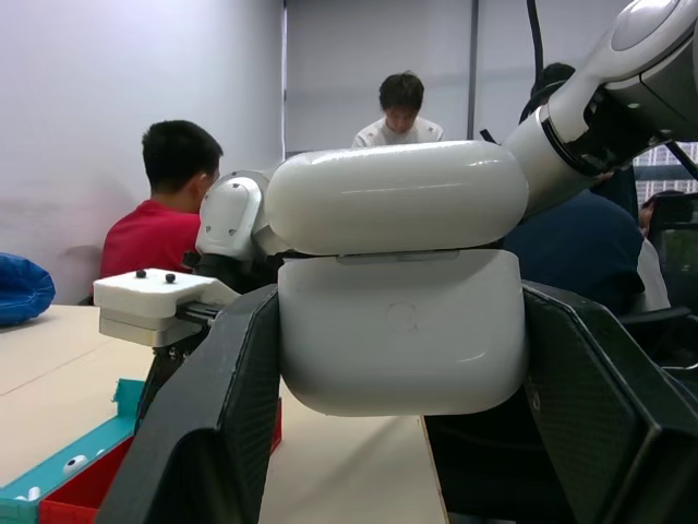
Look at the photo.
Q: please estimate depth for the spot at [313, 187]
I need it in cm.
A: Maybe 8.0 centimetres.
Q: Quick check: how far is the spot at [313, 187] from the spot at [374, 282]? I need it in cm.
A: Best guess: 2.3 centimetres.
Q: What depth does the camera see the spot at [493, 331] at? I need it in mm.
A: I'd estimate 82 millimetres.
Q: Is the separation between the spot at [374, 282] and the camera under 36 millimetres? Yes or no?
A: no
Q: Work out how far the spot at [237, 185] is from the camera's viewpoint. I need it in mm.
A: That's 307 millimetres.
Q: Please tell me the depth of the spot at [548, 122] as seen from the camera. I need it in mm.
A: Roughly 287 millimetres from the viewpoint.
